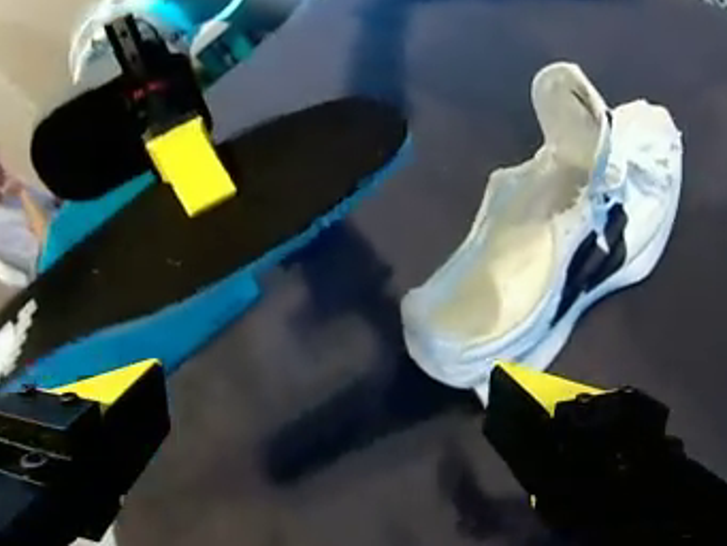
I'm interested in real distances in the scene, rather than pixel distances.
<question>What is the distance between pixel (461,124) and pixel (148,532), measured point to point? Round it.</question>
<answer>It comes to 60 cm.</answer>
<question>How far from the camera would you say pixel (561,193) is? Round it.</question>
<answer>32 cm.</answer>
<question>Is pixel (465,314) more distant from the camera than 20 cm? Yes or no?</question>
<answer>yes</answer>
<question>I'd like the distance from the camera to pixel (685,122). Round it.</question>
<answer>Estimated at 33 cm.</answer>
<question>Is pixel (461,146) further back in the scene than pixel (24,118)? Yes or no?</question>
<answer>no</answer>
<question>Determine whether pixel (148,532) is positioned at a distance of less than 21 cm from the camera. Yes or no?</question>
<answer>no</answer>
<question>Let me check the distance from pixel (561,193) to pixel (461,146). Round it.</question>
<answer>It's about 18 cm.</answer>
